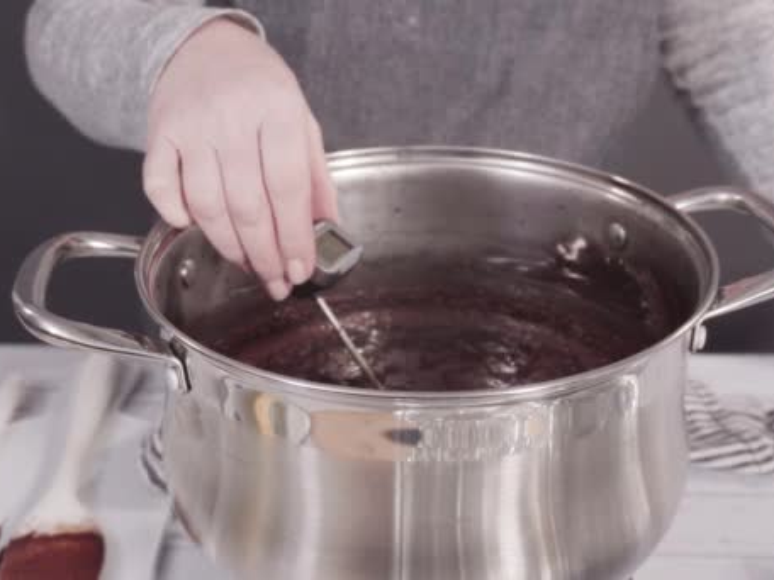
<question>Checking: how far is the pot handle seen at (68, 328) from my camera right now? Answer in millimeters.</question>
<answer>611mm</answer>
